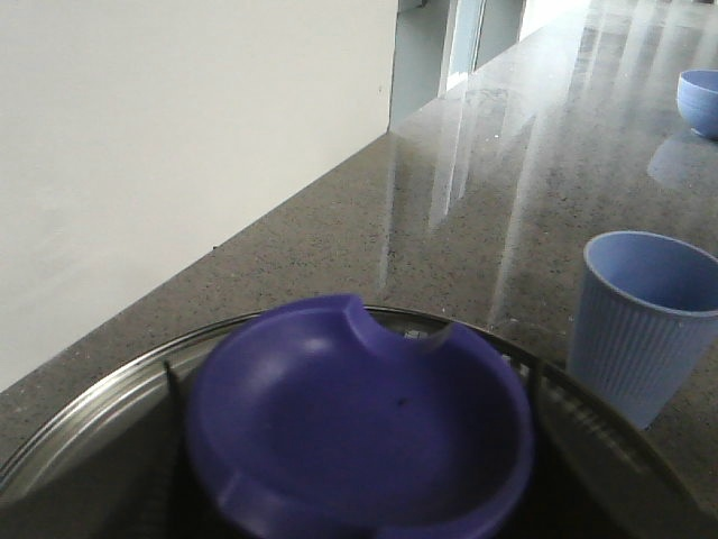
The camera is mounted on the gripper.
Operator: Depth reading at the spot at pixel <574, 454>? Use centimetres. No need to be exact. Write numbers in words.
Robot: Eight centimetres
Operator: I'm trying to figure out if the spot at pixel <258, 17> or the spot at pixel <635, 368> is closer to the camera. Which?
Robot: The spot at pixel <635, 368>
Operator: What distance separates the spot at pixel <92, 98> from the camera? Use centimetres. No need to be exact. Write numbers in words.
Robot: Thirty-four centimetres
